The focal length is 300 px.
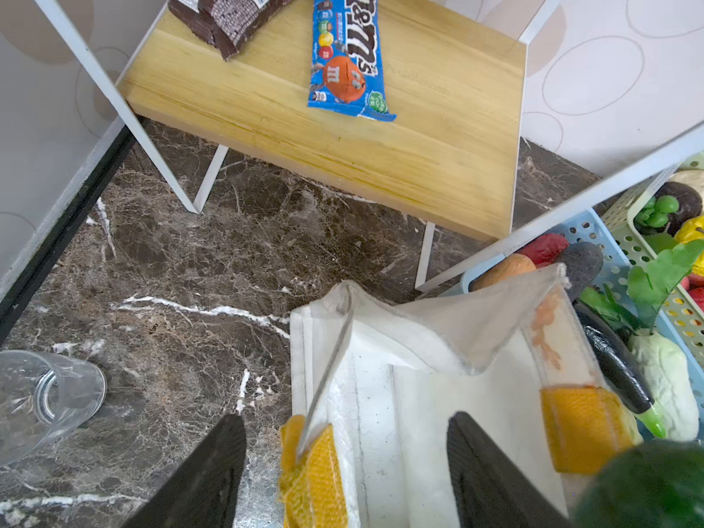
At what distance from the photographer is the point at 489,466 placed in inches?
2.81

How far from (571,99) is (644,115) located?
0.10 m

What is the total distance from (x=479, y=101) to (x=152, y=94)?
25.2 cm

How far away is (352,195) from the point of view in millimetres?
392

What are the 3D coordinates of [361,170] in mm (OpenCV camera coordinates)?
(7, -63, 213)

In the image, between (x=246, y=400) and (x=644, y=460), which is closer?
(x=644, y=460)

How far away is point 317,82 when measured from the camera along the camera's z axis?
0.20 m

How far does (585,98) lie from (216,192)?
0.52 meters

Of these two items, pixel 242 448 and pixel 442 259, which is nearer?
pixel 242 448

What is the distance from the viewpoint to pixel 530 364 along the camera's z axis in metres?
0.18

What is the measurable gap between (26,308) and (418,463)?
41.2 centimetres

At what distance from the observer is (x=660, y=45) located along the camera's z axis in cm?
35.8

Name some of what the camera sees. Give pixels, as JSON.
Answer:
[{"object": "clear cup", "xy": [17, 407]}]

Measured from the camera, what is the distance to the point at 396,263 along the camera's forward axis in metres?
0.38

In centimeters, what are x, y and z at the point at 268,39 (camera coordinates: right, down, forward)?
(-6.4, -16.1, 22.4)

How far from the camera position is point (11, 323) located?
0.28 metres

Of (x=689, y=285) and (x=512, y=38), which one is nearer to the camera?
(x=512, y=38)

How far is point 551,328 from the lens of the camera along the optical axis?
166 millimetres
